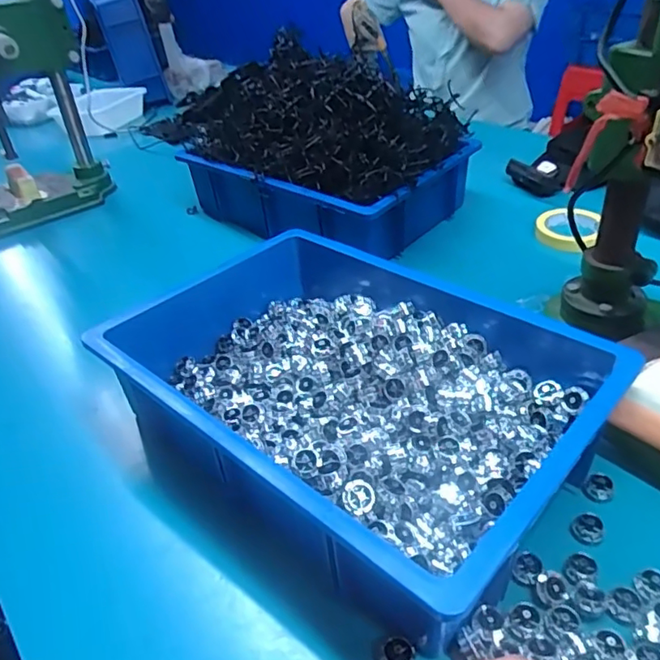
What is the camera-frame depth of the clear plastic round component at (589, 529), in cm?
46.4
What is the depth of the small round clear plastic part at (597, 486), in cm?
49.5
